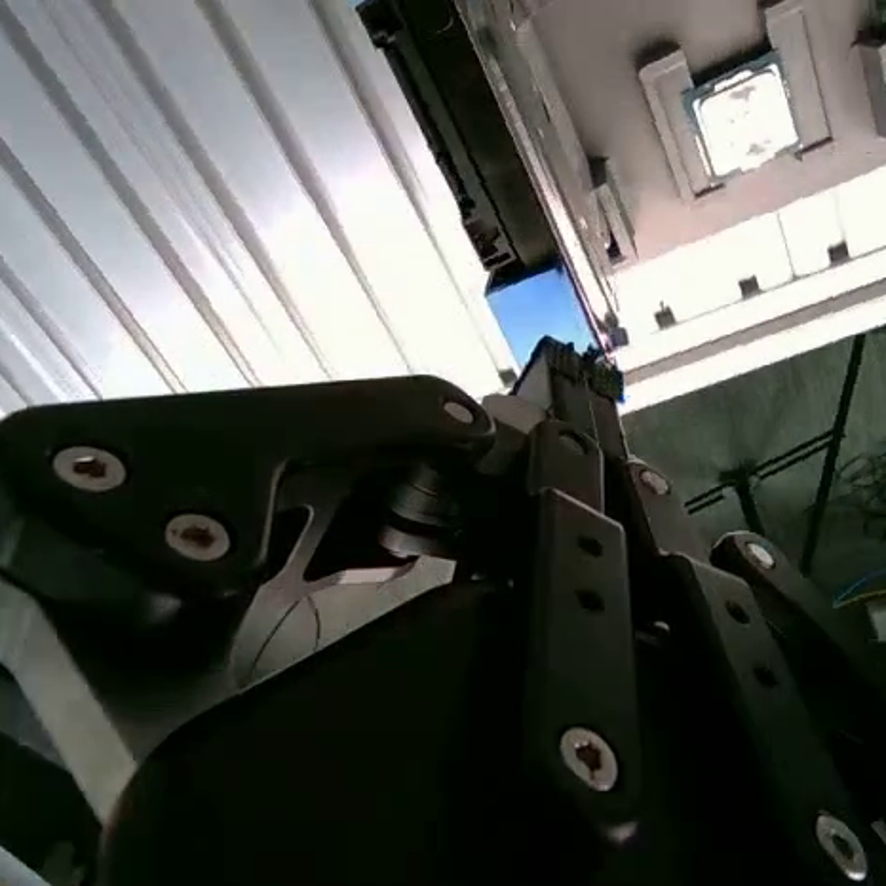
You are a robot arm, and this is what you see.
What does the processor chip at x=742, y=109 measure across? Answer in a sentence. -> My estimate is 3.4 centimeters.
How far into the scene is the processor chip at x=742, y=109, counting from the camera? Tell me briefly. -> 28.0 centimeters or so.
